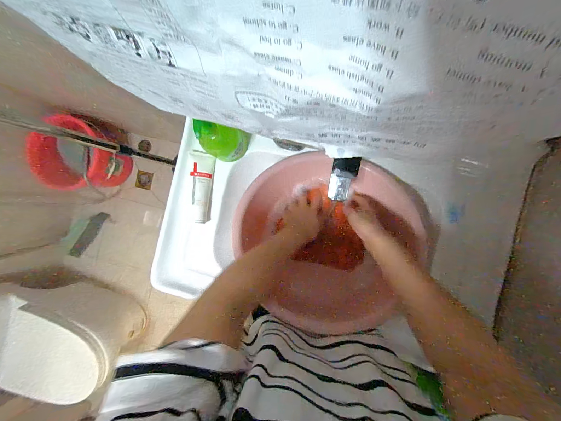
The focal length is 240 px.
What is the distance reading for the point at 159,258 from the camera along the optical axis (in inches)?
21.65

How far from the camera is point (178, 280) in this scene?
0.563 metres

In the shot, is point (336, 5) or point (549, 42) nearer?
point (549, 42)

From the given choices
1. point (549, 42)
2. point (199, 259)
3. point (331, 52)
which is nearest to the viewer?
point (549, 42)

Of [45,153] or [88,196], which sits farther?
[88,196]

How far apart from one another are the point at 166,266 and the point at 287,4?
0.567 meters

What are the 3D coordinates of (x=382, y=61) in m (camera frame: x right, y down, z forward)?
(0.043, -0.064, 0.103)

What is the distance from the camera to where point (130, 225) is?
69.09 inches

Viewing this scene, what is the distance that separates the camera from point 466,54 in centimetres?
8.4

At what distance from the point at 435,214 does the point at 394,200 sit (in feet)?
0.370

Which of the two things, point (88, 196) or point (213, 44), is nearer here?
point (213, 44)

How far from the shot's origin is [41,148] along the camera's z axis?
3.585 feet

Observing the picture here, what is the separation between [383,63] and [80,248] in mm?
1996

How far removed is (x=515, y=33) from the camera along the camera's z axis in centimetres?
7.4

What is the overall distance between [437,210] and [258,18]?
55.6cm

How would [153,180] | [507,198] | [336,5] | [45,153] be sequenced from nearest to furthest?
[336,5]
[507,198]
[45,153]
[153,180]

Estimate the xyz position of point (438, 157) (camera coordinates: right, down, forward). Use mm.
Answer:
(333, -111, 509)

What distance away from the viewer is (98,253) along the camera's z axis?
1649mm

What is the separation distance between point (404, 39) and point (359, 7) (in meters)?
0.021

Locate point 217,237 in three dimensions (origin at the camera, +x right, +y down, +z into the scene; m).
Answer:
(-0.152, 0.064, 0.582)

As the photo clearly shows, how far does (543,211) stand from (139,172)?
1.897m

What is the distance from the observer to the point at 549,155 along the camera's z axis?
1.321ft

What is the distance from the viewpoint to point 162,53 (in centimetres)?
16.9
